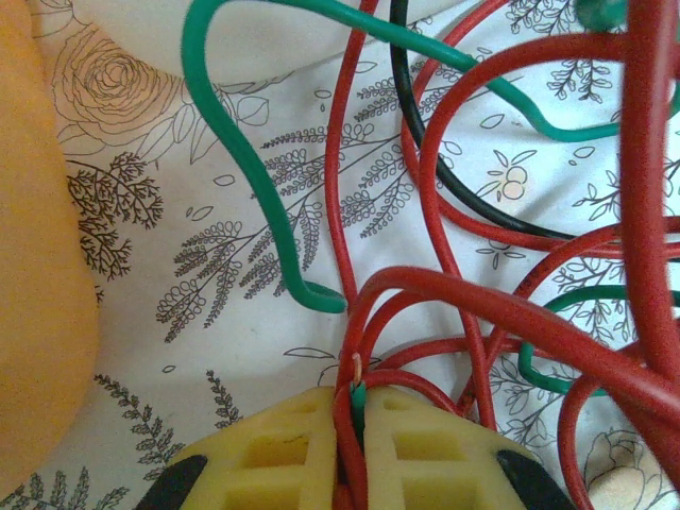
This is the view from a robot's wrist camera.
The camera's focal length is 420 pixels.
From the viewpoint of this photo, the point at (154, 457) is 10 centimetres away.
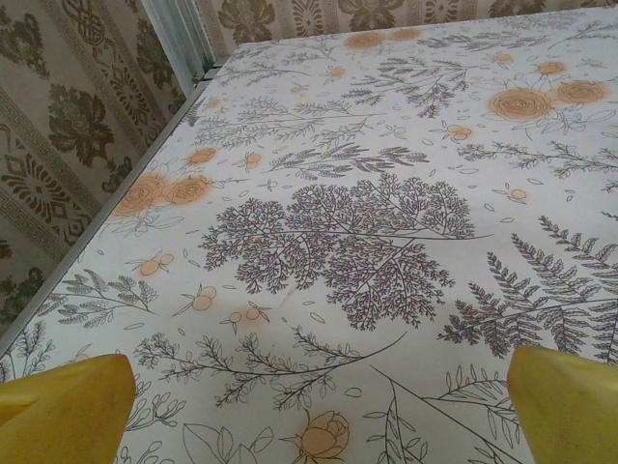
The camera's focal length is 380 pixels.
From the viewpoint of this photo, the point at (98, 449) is 8 centimetres away.
